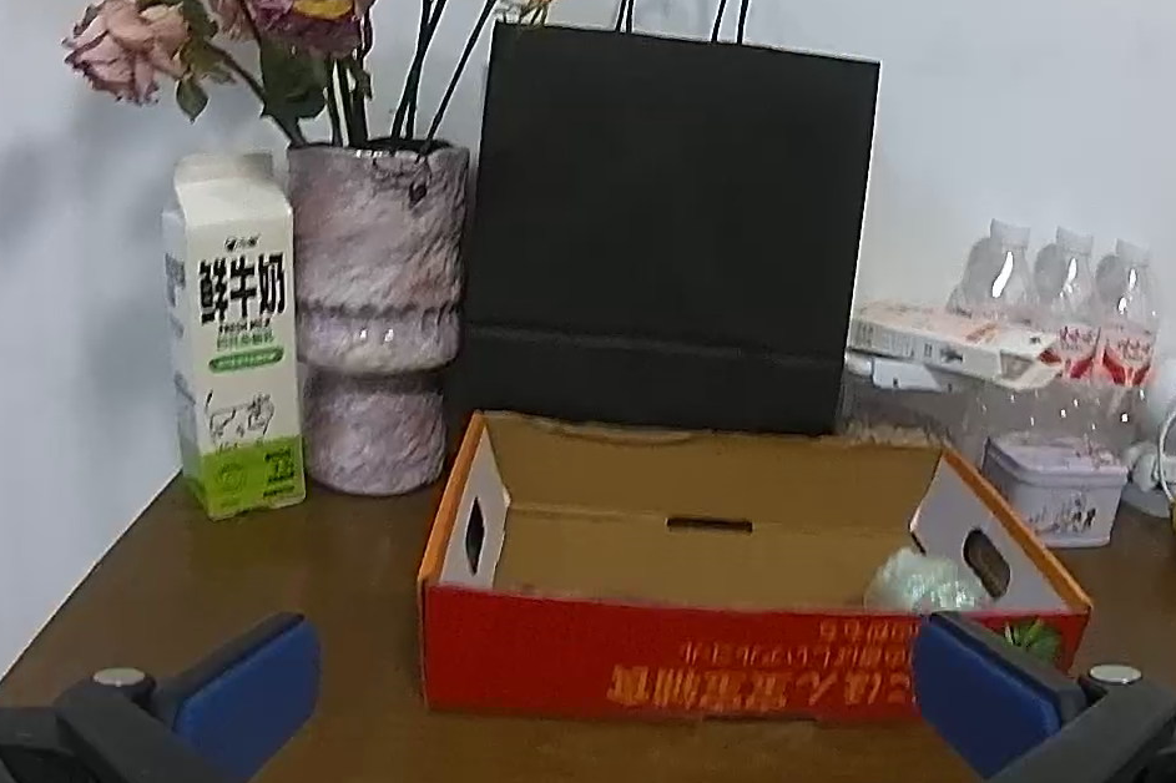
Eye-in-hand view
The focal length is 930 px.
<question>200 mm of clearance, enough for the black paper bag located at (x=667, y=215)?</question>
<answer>no</answer>
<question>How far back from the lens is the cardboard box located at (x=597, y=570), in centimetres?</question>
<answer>57.2</answer>
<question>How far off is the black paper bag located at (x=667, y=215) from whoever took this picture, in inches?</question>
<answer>23.3</answer>
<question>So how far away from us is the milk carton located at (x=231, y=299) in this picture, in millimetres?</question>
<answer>546</answer>
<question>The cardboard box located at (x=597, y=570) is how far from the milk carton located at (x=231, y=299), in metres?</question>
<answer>0.286</answer>
